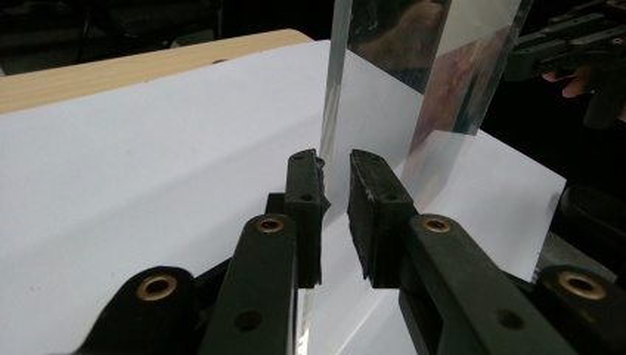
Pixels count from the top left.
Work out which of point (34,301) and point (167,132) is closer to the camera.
Point (34,301)
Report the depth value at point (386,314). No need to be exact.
About 28 centimeters
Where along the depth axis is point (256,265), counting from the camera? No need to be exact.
About 6 centimeters
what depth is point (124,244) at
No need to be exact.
About 27 centimeters
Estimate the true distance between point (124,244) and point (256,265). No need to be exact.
About 25 centimeters
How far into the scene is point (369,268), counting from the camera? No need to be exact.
About 9 centimeters
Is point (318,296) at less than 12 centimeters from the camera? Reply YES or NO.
NO
